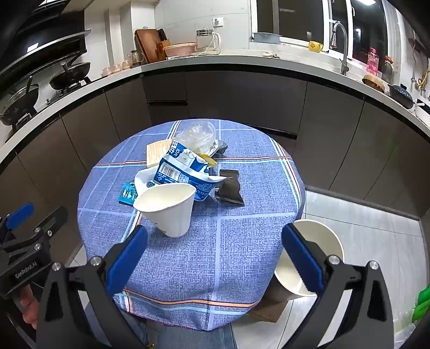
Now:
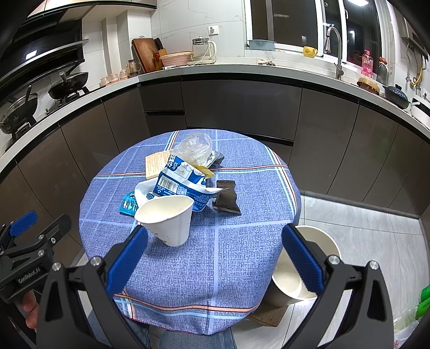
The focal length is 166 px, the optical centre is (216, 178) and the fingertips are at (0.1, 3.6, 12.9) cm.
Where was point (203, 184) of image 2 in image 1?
[206, 172]
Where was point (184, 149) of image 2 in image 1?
[187, 137]
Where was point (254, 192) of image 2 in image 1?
[258, 183]
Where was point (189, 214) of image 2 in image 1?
[190, 204]
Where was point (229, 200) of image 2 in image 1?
[232, 190]
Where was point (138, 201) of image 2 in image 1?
[137, 189]
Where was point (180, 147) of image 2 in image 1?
[182, 135]
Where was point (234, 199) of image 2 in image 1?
[237, 189]
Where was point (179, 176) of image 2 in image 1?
[181, 164]
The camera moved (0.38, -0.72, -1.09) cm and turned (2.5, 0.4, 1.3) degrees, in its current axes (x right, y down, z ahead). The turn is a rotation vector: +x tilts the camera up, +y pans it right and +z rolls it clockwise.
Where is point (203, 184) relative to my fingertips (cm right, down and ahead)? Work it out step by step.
Match in image 1: (206, 172)
Lens distortion: small
Without the rotation = (206, 172) rotated by (-2.5, -0.4, -1.3) degrees = (205, 179)
Shift in y = 179 - 184 = -5 px, too small to triangulate
Estimated depth ≈ 25.9 cm
Right of the camera = (x - centre x) × depth / focal length = (203 - 216) × 25.9 / 166 = -2.0 cm
Down from the camera = (y - centre y) × depth / focal length = (184 - 178) × 25.9 / 166 = 0.9 cm
From the fingertips = (right, down, depth) - fingertips = (-2.0, 0.9, 25.9) - (0.1, 3.6, 12.9) = (-2.1, -2.7, 13.0) cm
Is that point where the fingertips would close? no
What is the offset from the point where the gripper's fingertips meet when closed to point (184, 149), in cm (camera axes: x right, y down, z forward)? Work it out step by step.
Match in image 1: (187, 137)
Lens distortion: small
Without the rotation = (187, 137) rotated by (-2.5, -0.4, -1.3) degrees = (185, 145)
Shift in y = 145 - 149 = -4 px, too small to triangulate
Estimated depth ≈ 34.0 cm
Right of the camera = (x - centre x) × depth / focal length = (184 - 216) × 34.0 / 166 = -6.6 cm
Down from the camera = (y - centre y) × depth / focal length = (149 - 178) × 34.0 / 166 = -5.9 cm
From the fingertips = (right, down, depth) - fingertips = (-6.6, -5.9, 34.0) - (0.1, 3.6, 12.9) = (-6.7, -9.5, 21.1) cm
Is that point where the fingertips would close? no
